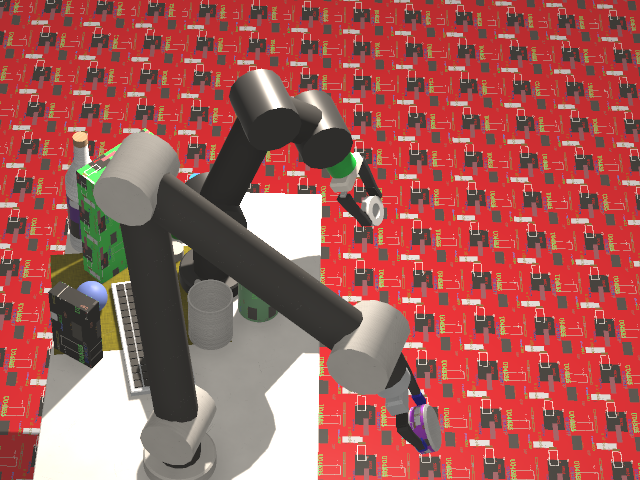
How far into the scene is the mug at column 210, row 314, counting from the camera?
(A) 386 centimetres (B) 200 centimetres
(A) 386 centimetres
i need the depth for pixel column 204, row 271
(A) 401 centimetres (B) 241 centimetres
(A) 401 centimetres
Report the depth value at the box at column 76, row 324.
(A) 1157 centimetres (B) 382 centimetres (C) 665 centimetres (D) 2014 centimetres
(B) 382 centimetres
Can you tell if pixel column 61, row 322 is closer to the camera than pixel column 223, row 73?
(A) Yes (B) No
(A) Yes
Between pixel column 460, row 119 and the can at column 426, row 426, which is nearer the lens?
(A) pixel column 460, row 119 (B) the can at column 426, row 426
(B) the can at column 426, row 426
For this image, determine the depth of pixel column 467, row 35.
(A) 578 centimetres (B) 937 centimetres
(A) 578 centimetres
Estimate the camera's range to pixel column 23, row 12.
(A) 579 centimetres (B) 273 centimetres
(A) 579 centimetres
Depth reading at pixel column 422, row 59?
(A) 143 centimetres (B) 227 centimetres (C) 570 centimetres (D) 359 centimetres
(C) 570 centimetres
